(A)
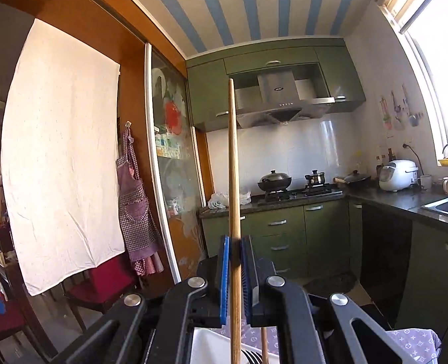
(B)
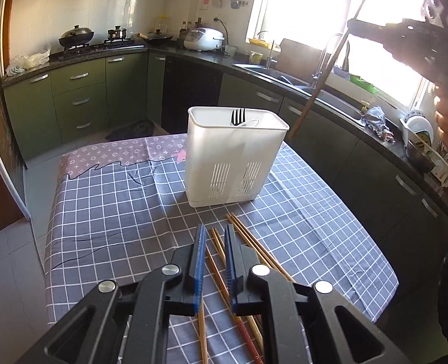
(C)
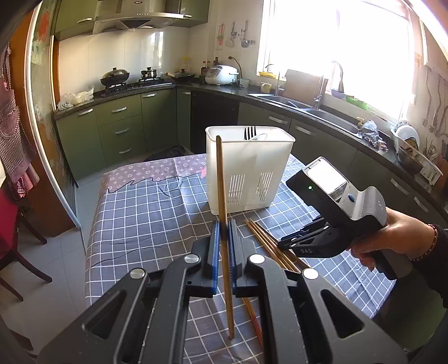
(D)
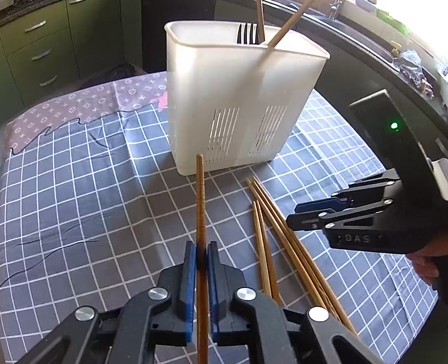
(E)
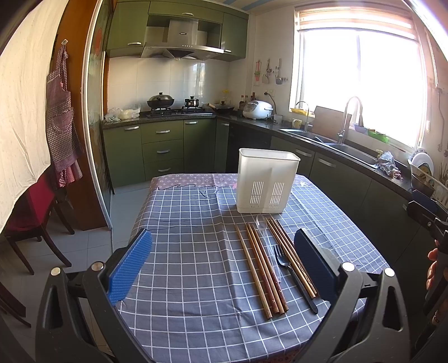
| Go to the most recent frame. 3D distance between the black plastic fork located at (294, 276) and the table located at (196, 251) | 0.20 metres |
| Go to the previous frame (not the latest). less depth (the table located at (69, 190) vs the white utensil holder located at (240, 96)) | the white utensil holder |
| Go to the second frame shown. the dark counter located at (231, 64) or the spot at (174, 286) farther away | the dark counter located at (231, 64) |
